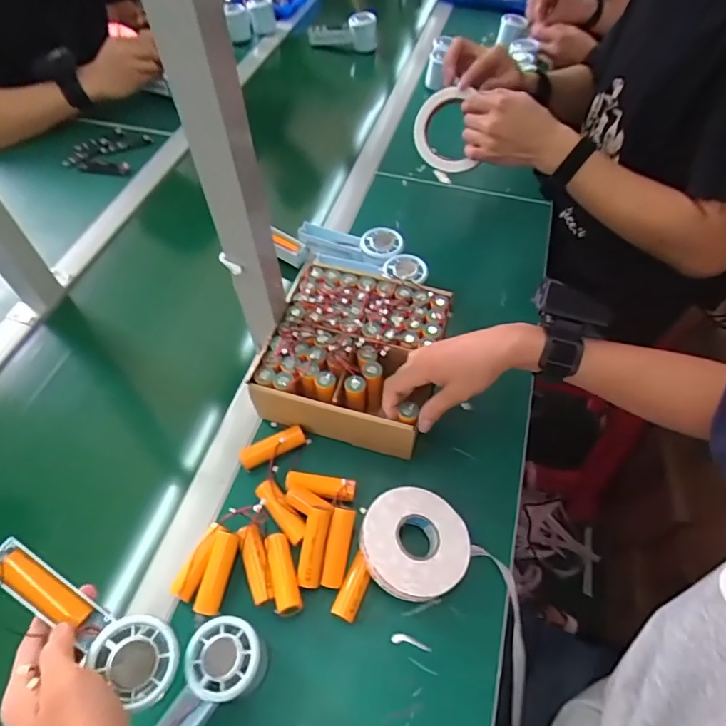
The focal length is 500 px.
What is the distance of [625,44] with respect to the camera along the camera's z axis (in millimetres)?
684

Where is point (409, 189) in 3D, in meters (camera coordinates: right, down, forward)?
(0.082, -0.304, 0.869)

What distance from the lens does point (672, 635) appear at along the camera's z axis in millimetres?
338

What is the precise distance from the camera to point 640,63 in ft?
1.996

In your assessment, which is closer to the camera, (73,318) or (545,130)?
(545,130)

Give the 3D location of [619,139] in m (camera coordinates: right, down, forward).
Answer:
(0.335, -0.292, 0.651)

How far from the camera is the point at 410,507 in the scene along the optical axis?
19.26 inches

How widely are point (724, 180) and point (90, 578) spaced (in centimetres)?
125.9

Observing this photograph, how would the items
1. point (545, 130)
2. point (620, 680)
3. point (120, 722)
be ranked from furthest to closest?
1. point (545, 130)
2. point (620, 680)
3. point (120, 722)

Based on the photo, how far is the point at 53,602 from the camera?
1.156 feet

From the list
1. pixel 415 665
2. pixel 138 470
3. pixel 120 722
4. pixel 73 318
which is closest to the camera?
pixel 120 722

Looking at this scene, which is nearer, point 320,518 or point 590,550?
point 320,518

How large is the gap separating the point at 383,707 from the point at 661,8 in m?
0.797

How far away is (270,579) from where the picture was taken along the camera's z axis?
0.461 metres

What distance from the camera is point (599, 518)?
1.234 m

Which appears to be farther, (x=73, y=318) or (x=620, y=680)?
(x=73, y=318)

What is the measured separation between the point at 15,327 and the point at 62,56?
1.682ft

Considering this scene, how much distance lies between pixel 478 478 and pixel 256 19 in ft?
3.735

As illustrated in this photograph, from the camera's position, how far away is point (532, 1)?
3.893ft

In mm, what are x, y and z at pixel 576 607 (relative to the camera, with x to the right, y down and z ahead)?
(501, 573, 1167)

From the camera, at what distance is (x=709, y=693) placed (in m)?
0.324

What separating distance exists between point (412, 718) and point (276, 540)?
0.620 feet

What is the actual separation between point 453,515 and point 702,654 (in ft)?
0.714
